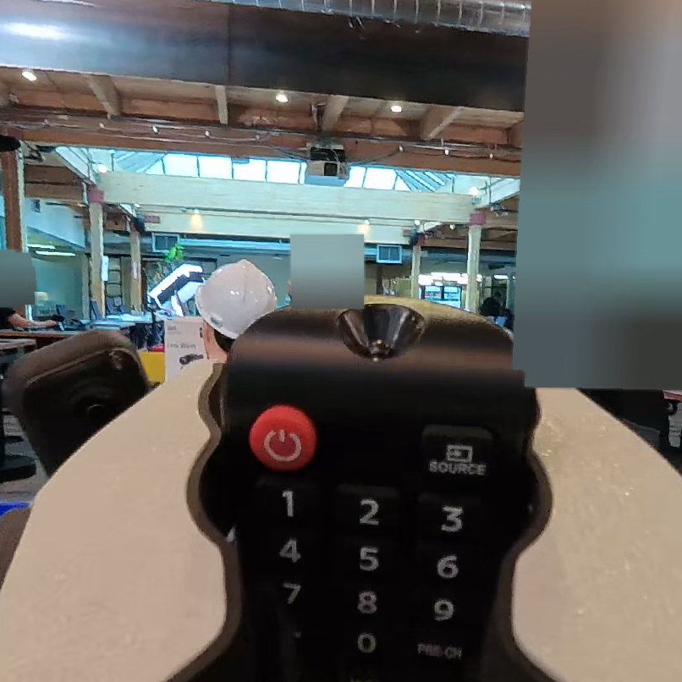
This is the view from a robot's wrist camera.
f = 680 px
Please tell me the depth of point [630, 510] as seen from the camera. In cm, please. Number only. 8.5
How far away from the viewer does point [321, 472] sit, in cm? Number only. 10.0
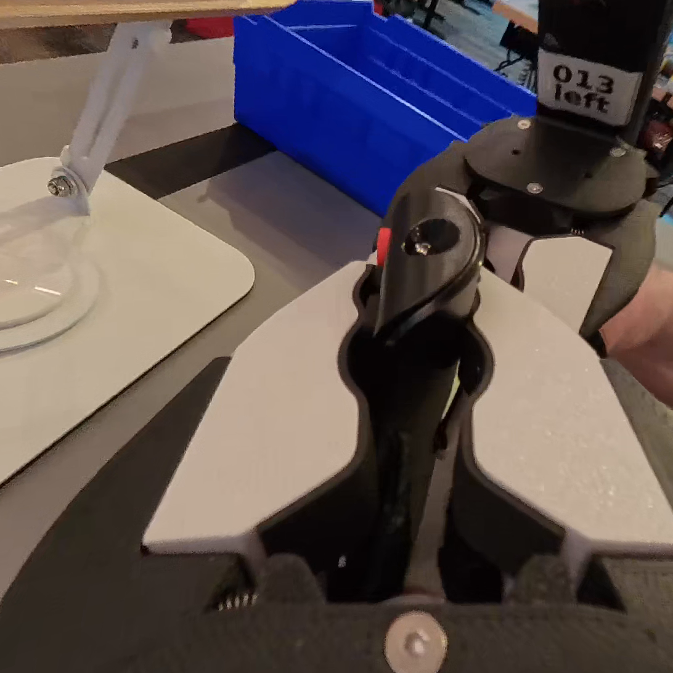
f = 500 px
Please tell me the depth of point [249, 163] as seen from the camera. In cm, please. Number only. 42.7
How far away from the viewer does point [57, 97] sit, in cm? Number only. 41.5
